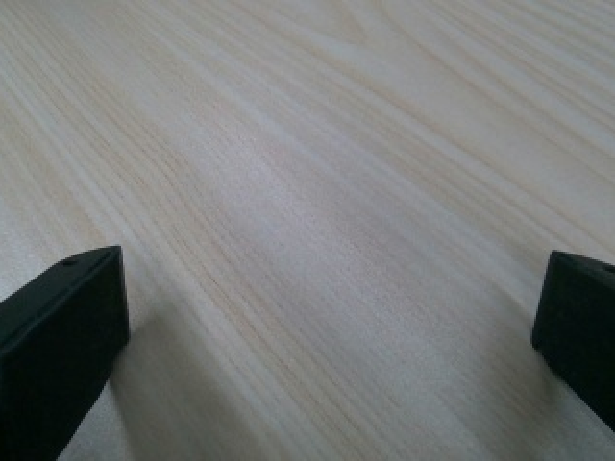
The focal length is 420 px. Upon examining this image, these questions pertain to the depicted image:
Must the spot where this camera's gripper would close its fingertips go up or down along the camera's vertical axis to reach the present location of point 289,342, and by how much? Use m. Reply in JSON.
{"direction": "down", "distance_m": 0.019}

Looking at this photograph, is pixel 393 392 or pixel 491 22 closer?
pixel 393 392

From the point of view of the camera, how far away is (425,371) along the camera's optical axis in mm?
94

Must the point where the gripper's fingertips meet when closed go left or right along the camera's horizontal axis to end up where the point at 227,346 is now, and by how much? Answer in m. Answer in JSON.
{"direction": "left", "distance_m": 0.022}

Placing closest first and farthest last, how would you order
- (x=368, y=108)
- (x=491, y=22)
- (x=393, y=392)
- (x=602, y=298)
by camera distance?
(x=602, y=298), (x=393, y=392), (x=368, y=108), (x=491, y=22)

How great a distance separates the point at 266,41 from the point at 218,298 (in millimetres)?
91

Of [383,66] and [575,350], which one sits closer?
[575,350]

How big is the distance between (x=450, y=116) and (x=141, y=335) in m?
0.107

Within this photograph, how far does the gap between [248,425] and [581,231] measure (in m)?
0.097

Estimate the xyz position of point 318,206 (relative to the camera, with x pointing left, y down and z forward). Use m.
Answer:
(-0.003, -0.006, 0.113)

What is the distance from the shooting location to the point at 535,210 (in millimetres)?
115

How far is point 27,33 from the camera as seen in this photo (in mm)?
141

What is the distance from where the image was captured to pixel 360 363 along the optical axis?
0.094m

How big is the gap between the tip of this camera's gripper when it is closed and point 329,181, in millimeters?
21

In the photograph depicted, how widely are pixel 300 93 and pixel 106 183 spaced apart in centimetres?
6.4

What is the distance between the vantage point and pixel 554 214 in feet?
0.376

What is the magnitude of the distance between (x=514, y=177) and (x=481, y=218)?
0.058ft

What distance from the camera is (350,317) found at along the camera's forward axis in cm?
9.9

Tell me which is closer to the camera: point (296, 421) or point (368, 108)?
point (296, 421)

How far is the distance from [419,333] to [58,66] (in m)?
0.138

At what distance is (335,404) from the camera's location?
0.090 m

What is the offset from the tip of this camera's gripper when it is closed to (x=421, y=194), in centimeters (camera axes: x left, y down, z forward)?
(-2.8, -1.6, 0.3)

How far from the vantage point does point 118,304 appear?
0.076m

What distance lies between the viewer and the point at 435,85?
135 mm

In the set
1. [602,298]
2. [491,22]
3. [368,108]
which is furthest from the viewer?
[491,22]

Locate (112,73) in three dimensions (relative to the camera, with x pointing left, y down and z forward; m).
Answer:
(0.064, -0.051, 0.133)

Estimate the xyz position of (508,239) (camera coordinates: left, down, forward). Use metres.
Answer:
(-0.052, 0.002, 0.110)
